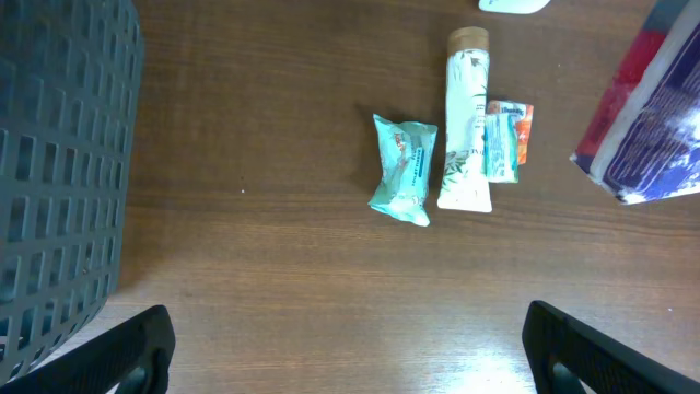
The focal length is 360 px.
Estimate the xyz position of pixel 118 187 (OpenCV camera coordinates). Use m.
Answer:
(-0.239, -0.010, 0.362)

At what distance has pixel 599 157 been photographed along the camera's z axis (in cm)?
21.0

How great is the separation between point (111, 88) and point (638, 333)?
0.685 m

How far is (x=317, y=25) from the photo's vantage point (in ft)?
1.404

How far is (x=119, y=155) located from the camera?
357 millimetres

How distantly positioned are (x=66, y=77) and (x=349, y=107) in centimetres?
27.2

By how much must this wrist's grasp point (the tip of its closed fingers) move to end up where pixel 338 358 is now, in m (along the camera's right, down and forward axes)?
(-0.015, 0.156, 0.323)

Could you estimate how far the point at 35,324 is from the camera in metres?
0.236

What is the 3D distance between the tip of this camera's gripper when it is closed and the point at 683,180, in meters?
0.210

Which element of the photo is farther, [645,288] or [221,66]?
[645,288]

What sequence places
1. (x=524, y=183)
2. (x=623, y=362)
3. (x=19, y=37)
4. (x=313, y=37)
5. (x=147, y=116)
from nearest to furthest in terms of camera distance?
(x=623, y=362) → (x=19, y=37) → (x=147, y=116) → (x=313, y=37) → (x=524, y=183)

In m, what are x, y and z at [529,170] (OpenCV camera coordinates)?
(0.232, -0.035, 0.461)

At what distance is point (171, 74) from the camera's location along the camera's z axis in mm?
402

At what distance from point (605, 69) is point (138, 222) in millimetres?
625

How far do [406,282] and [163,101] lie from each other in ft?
1.158

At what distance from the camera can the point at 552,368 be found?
0.274ft

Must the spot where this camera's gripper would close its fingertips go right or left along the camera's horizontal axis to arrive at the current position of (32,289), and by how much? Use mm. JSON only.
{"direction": "left", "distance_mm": 207}

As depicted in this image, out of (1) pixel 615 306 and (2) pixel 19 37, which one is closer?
(2) pixel 19 37

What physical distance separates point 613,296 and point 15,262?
2.027 feet

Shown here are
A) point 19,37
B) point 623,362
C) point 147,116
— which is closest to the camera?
point 623,362

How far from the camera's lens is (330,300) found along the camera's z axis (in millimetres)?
419

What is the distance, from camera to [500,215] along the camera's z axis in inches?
17.83

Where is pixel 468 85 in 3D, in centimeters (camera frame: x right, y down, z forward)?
(13.2, -12.6, 40.1)

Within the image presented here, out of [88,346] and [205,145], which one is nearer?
[88,346]

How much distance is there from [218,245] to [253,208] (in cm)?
5.7

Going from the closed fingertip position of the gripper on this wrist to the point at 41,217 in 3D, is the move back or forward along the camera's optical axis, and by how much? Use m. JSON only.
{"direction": "forward", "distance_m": 0.135}

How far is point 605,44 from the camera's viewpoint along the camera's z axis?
19.00 inches
